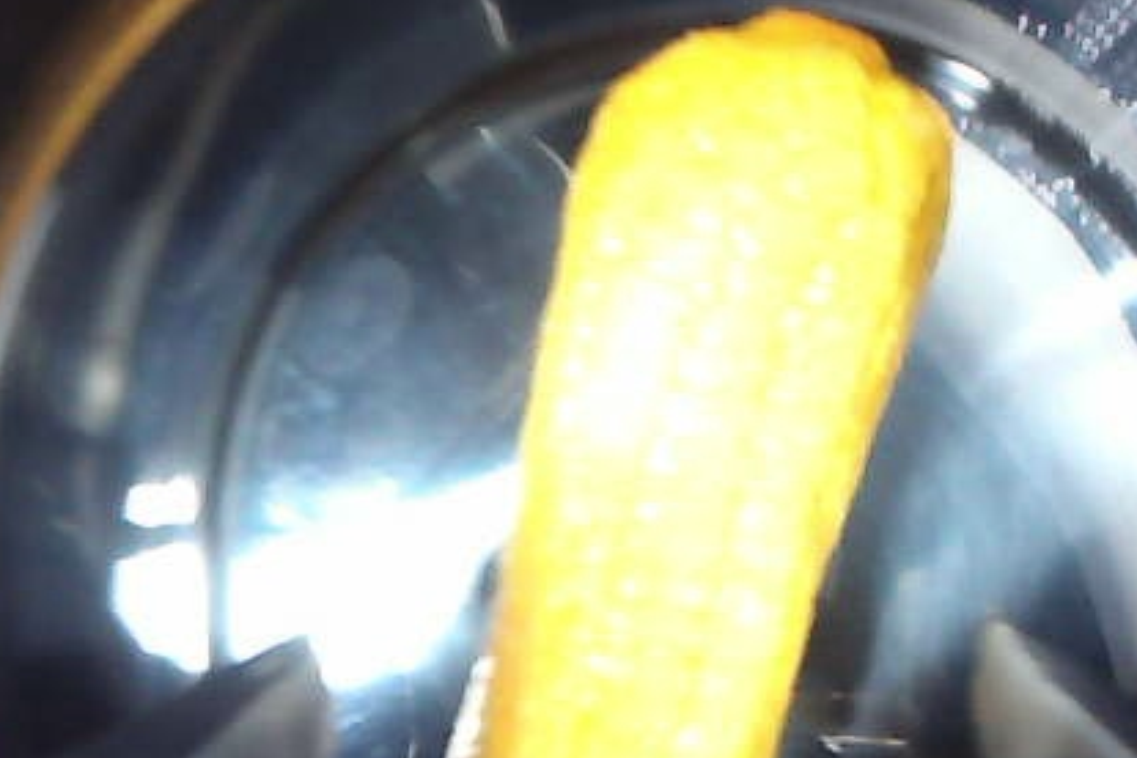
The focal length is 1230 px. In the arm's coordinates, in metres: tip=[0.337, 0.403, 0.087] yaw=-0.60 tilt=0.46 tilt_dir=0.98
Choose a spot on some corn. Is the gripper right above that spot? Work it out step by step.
Corn: pixel (704, 501)
Where the gripper would land: (655, 649)
Error right in the image: about 0.004 m
Error up in the image: about 0.016 m
Image right, in the arm's axes = (cos(yaw), sin(yaw)) = (cos(-0.60), sin(-0.60)) = (0.825, -0.565)
Image up, in the arm's axes = (-sin(yaw), cos(yaw)) = (0.565, 0.825)
Move = error right * image right + error up * image up = 0.004 * (0.825, -0.565) + 0.016 * (0.565, 0.825) = (0.012, 0.011) m
New position = tip + move = (0.337, 0.403) + (0.012, 0.011) = (0.349, 0.414) m
Distance to move = sqrt(0.012^2 + 0.011^2) = 0.016 m
Lined up (within 0.02 m)? 0.016 < 0.02, so yes
